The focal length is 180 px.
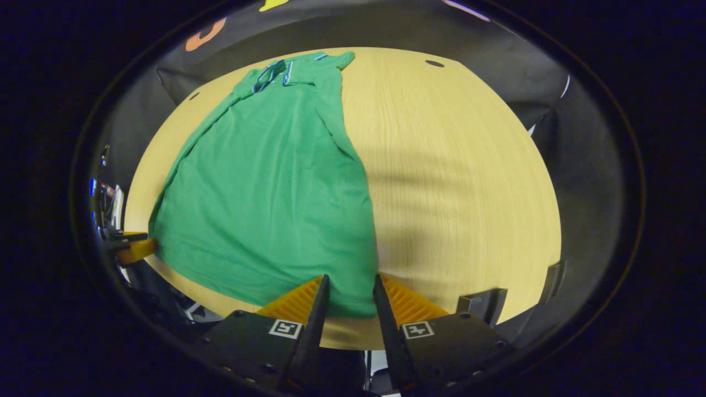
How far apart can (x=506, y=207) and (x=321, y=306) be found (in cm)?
22.0

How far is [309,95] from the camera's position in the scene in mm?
221

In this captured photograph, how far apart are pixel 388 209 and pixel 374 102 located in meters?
0.178

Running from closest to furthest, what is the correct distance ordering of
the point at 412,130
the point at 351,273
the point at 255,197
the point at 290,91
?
the point at 351,273 < the point at 255,197 < the point at 412,130 < the point at 290,91

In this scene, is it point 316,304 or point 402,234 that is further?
point 402,234

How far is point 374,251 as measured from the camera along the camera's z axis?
0.474 ft

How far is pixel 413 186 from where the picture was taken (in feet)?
0.541

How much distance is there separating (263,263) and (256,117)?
0.230 metres

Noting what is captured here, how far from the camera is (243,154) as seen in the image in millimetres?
182

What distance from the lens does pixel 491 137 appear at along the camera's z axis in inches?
7.42

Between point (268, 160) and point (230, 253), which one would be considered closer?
point (230, 253)

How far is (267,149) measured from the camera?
0.183 meters

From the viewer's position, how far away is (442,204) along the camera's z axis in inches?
6.18

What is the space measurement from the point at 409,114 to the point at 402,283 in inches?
8.86

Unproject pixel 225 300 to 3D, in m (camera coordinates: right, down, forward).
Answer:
(-0.141, 0.121, 0.126)

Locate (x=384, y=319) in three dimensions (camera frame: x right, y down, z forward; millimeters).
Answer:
(18, 77, 82)

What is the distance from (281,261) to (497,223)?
22.4cm

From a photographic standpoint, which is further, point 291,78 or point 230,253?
point 291,78

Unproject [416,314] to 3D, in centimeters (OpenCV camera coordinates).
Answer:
(3.6, 7.4, 8.0)

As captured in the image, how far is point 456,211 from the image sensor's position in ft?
0.506

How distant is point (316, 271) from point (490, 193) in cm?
20.3

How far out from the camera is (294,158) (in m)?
0.176

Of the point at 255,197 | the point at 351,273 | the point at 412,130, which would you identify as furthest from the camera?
the point at 412,130
